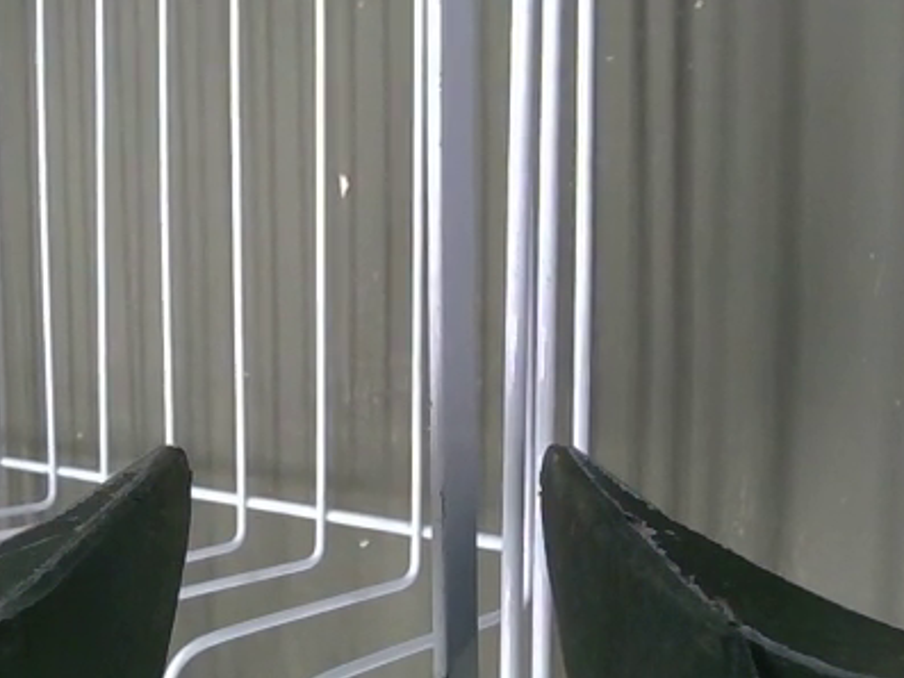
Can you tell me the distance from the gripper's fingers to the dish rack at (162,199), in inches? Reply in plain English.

roughly 7 inches

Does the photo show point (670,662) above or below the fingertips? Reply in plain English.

In the photo, point (670,662) is below the fingertips.

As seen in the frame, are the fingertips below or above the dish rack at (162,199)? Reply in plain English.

The fingertips appear below the dish rack at (162,199) in the frame.

